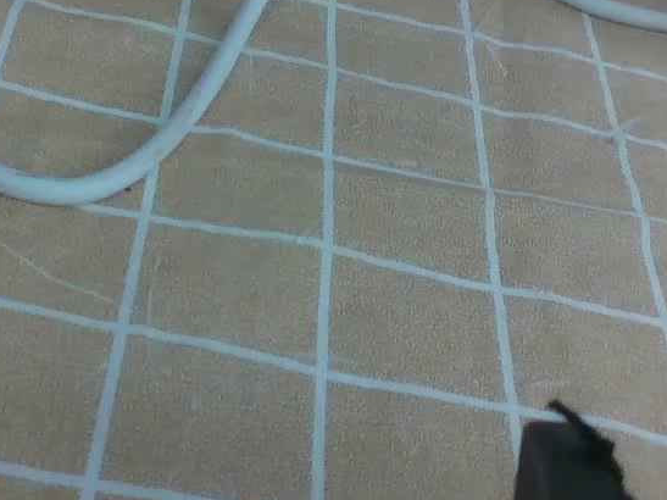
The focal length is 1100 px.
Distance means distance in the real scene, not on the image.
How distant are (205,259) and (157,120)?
5.1 cm

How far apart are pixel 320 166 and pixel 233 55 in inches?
1.75

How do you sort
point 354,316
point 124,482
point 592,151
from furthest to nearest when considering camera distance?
point 592,151 → point 354,316 → point 124,482

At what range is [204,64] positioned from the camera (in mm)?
317

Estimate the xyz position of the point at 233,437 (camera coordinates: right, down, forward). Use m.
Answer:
(-0.021, 0.040, 0.233)

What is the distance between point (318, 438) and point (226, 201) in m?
0.071

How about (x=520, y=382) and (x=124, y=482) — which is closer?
(x=124, y=482)

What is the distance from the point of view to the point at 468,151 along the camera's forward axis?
326mm

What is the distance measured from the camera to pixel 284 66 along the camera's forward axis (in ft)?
1.072

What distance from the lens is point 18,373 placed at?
0.227 m

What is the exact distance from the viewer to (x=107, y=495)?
0.215m

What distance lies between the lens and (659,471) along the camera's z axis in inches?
10.43

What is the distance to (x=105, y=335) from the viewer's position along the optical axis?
0.240m

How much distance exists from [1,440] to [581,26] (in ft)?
0.865

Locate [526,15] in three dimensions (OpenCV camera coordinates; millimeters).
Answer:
(67, -83, 390)

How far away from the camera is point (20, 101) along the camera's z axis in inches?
11.11

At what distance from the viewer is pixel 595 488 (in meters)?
0.099

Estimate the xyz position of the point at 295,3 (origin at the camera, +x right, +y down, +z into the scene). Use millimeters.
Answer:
(-12, -79, 351)

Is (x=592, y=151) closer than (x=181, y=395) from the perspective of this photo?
No

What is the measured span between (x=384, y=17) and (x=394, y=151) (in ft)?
0.217

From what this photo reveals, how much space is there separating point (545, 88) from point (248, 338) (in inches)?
6.26

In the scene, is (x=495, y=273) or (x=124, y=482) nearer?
(x=124, y=482)

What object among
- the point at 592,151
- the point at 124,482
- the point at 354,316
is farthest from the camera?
the point at 592,151
